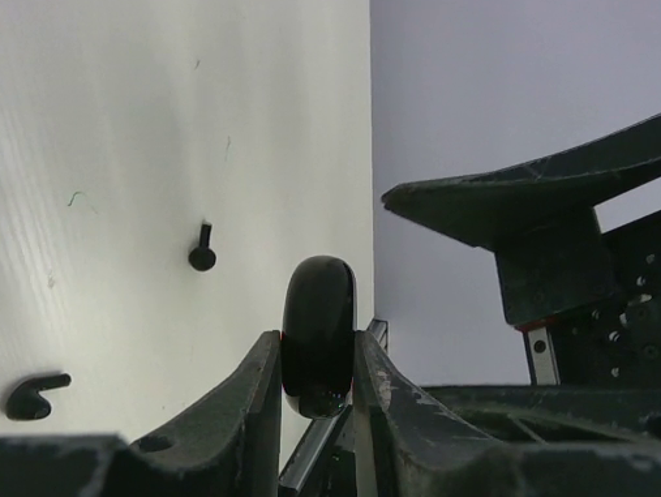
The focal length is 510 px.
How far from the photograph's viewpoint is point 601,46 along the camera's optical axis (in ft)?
2.040

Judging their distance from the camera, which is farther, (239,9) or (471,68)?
(471,68)

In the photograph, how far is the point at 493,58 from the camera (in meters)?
0.669

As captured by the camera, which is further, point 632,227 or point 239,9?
point 239,9

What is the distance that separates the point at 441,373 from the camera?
2.827 feet

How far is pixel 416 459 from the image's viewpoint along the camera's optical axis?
0.200 feet

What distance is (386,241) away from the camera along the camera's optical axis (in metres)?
0.808

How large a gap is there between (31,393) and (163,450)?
17.3cm

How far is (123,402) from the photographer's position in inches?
10.34

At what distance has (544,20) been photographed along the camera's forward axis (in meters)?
0.634

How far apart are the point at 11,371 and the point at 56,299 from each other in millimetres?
35

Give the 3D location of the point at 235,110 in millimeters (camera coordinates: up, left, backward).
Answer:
(94, 65, -352)

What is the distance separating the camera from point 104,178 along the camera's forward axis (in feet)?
0.795

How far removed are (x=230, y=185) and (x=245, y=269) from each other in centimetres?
6.6

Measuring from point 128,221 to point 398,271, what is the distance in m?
0.605

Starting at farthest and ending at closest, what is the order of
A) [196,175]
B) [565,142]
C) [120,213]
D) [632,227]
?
1. [565,142]
2. [196,175]
3. [120,213]
4. [632,227]

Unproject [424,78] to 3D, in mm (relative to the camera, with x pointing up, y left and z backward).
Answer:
(232, -128, -708)

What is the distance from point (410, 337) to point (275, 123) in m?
0.550

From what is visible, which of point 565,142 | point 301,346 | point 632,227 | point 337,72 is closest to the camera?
point 301,346

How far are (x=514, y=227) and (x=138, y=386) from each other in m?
0.211

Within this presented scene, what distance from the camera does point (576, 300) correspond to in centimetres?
21.1

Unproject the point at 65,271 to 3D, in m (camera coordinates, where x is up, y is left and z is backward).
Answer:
(-0.011, 0.118, -0.224)

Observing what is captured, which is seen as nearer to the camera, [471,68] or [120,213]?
[120,213]
